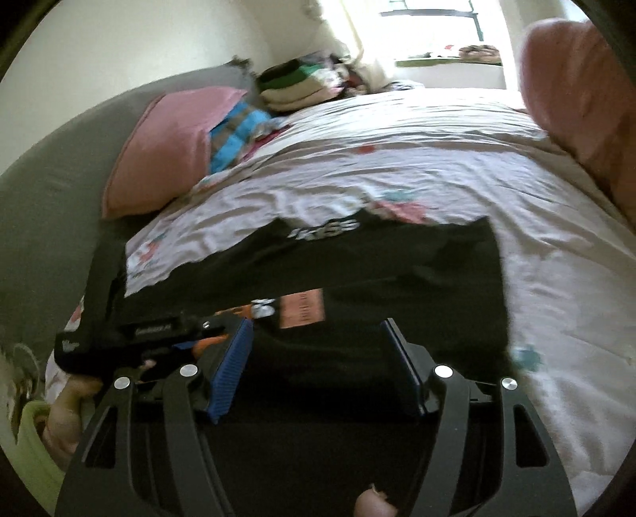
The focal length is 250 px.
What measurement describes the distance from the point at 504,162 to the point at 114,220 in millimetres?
1116

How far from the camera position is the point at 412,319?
0.198m

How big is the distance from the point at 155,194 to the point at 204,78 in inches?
41.25

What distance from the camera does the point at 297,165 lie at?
562 millimetres

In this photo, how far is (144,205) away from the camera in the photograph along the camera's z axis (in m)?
0.639

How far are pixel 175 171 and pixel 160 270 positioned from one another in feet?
1.146

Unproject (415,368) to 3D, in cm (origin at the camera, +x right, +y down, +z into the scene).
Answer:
(3.5, 3.8, 7.6)

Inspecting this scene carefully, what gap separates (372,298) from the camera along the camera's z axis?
0.758 ft

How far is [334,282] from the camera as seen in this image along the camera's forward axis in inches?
10.36

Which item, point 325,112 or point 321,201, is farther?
point 325,112

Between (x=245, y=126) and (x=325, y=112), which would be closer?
(x=245, y=126)

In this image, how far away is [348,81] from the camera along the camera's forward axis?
1.574 meters

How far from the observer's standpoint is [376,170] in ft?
1.433

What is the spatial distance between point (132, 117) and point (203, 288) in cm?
96.1

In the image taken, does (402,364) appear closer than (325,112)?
Yes

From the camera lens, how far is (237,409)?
0.179 m

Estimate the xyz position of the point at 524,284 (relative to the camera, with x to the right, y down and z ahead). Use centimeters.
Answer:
(21.4, 2.4, 18.1)
